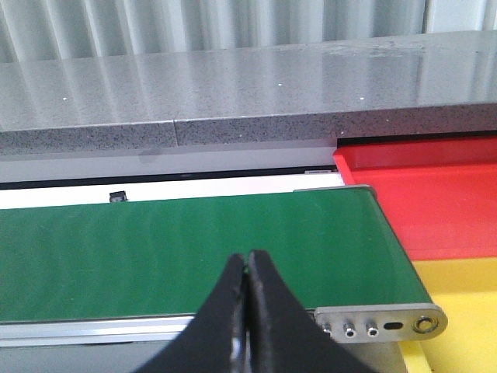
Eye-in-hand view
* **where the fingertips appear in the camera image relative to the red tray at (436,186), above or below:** below
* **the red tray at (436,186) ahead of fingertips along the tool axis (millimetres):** 364
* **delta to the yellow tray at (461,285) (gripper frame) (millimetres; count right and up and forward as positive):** (+180, -132, +180)
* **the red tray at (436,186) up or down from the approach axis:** down
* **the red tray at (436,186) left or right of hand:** right
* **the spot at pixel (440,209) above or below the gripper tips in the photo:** above
